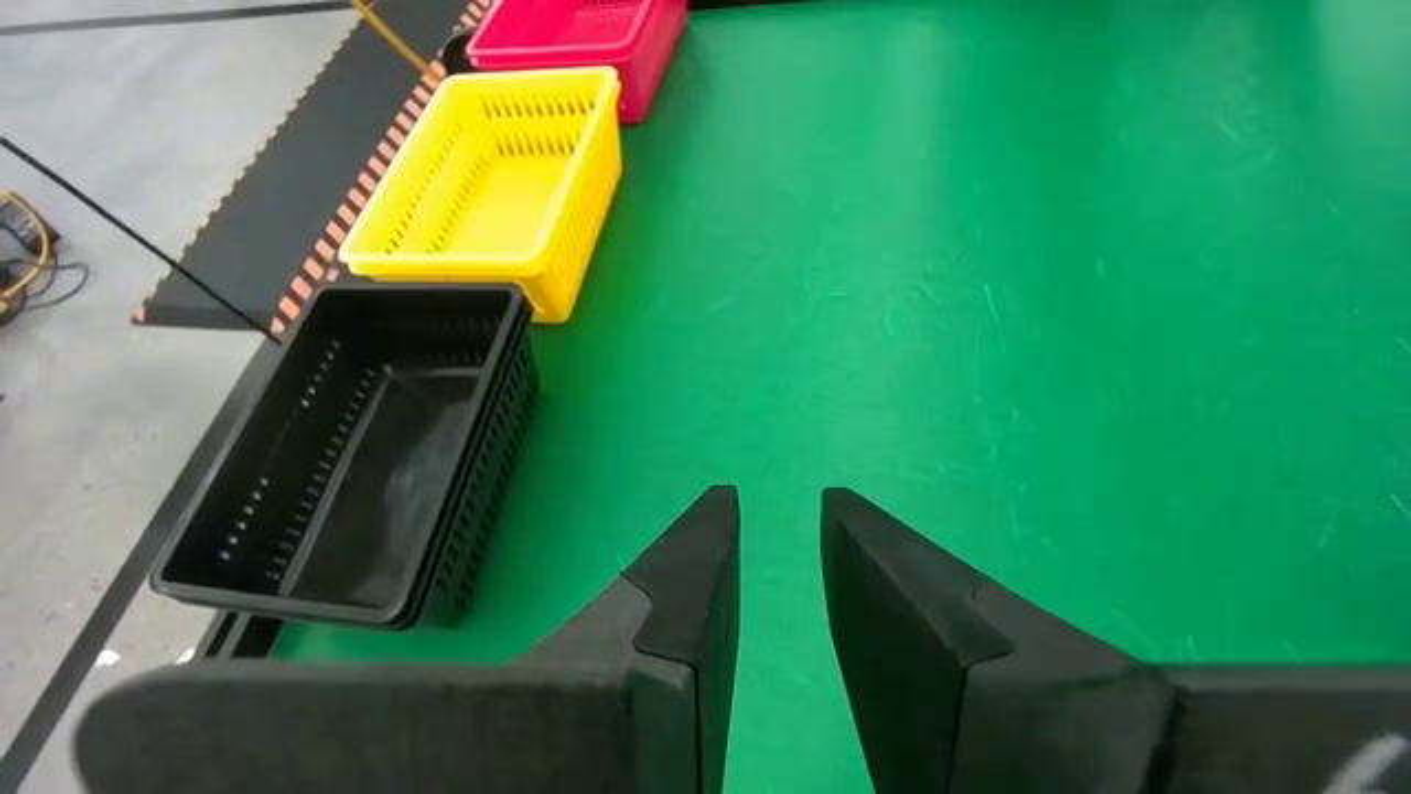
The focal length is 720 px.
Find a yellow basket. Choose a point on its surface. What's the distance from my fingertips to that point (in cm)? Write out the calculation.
Where the fingertips would meet: at (777, 528), depth ≈ 11.0 cm
Yellow basket: at (492, 197), depth ≈ 44.7 cm
Forward = object depth - fingertip depth = 44.7 - 11.0 = 33.7 cm
Right of the fingertips ≈ -14.7 cm
Down from the fingertips ≈ -14.9 cm
Straight-line distance = sqrt(forward^2 + right^2 + down^2) = sqrt(33.7^2 + (-14.7)^2 + (-14.9)^2) = 39.7 cm
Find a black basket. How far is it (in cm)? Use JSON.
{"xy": [340, 517], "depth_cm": 34.2}
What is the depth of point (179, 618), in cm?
132.7
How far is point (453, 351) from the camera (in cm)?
36.5
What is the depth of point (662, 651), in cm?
6.1
